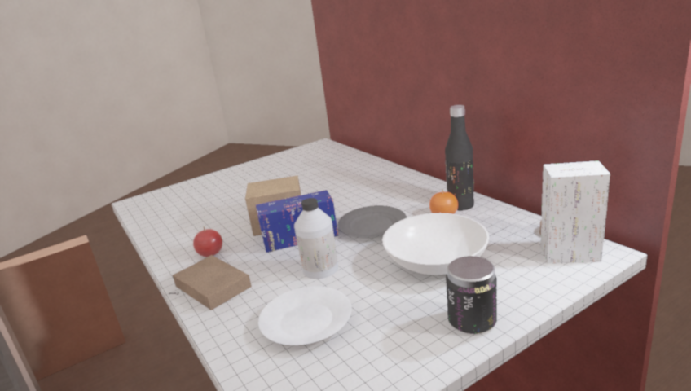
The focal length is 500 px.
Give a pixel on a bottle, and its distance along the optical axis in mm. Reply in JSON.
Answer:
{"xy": [315, 241], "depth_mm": 917}

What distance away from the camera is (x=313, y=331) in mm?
802

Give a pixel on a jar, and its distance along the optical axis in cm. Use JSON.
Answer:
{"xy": [472, 294], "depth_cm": 72.2}

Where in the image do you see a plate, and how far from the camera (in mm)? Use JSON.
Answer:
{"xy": [305, 315], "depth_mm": 844}

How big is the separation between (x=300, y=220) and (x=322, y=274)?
0.111 meters

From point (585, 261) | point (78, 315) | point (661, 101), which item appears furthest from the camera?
point (78, 315)

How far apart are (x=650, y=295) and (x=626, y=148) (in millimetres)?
282

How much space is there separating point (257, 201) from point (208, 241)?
139 millimetres

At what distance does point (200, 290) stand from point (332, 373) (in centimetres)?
32.1

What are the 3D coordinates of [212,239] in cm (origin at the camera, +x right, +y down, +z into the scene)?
(-27.9, 9.1, 105.5)

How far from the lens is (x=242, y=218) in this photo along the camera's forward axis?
1.241 metres

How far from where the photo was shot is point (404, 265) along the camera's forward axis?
0.890 meters

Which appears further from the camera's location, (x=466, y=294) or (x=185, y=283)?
(x=185, y=283)

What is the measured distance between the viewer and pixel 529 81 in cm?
101.4

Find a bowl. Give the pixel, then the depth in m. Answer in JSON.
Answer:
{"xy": [434, 241], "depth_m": 1.007}

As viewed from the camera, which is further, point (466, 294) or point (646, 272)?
point (646, 272)

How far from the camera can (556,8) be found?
914mm

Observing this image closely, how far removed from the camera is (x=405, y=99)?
1369 millimetres

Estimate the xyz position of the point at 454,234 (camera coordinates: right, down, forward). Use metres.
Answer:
(0.216, 0.077, 1.001)

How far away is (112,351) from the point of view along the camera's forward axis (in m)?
2.303

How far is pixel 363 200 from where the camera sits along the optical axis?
4.102 feet
